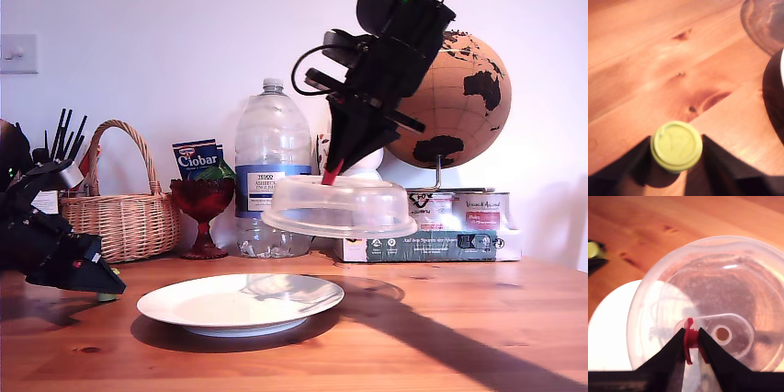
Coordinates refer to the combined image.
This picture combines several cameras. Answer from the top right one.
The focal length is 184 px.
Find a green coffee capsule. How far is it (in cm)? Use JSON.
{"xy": [676, 145], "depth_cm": 10.7}
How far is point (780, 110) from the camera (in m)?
0.159
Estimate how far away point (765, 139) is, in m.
0.144
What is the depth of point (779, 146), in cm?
14.1
